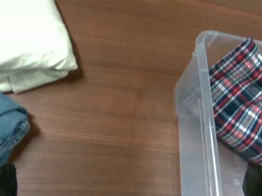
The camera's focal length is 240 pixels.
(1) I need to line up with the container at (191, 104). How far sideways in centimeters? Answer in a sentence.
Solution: With respect to the gripper tips, the lateral displacement of the container at (191, 104) is 8.8 cm right.
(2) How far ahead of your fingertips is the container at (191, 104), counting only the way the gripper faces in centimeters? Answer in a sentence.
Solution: The gripper's remaining advance to be level with the container at (191, 104) is 23.8 cm.
